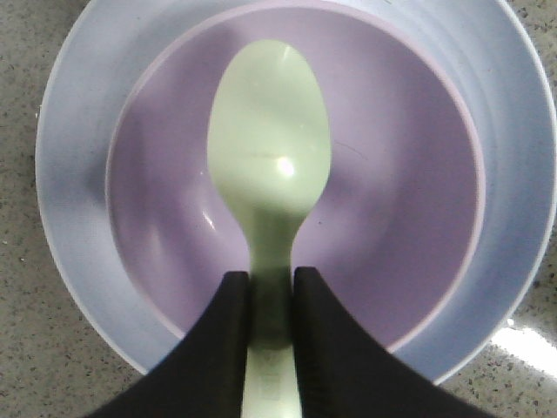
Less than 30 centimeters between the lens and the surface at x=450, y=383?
Yes
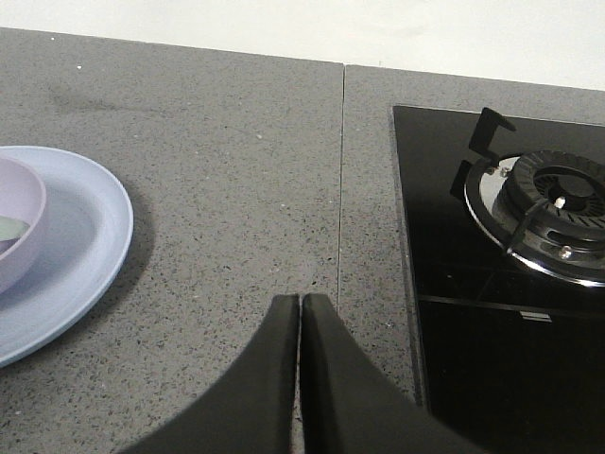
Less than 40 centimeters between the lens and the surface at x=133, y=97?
No
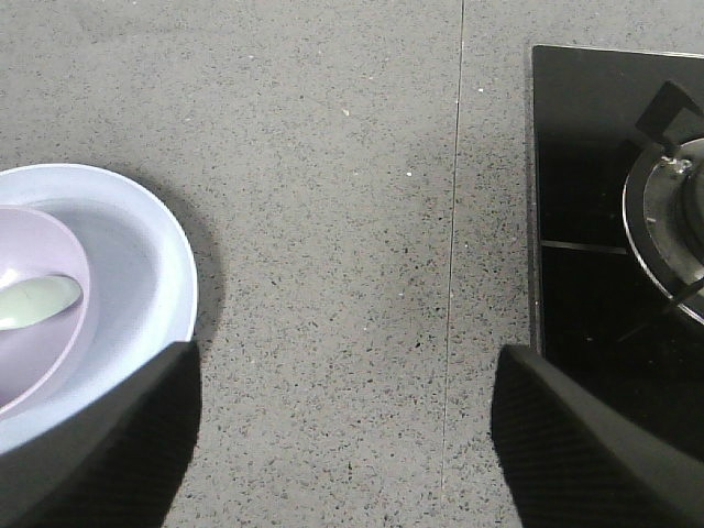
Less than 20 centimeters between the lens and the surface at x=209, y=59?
No
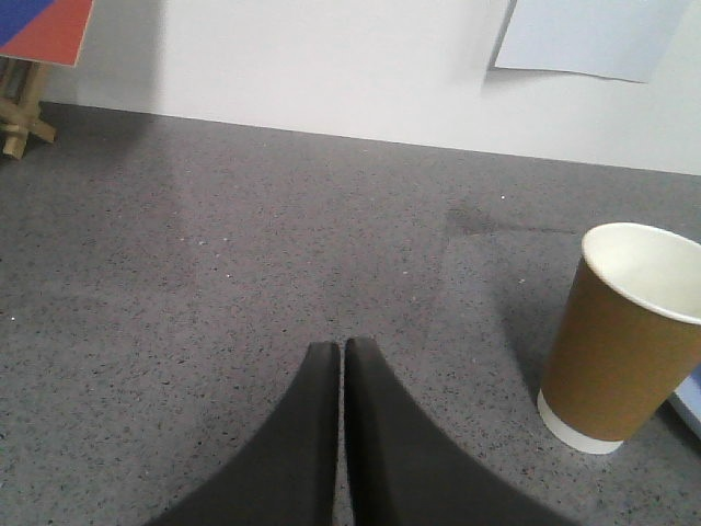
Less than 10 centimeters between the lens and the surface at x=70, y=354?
No
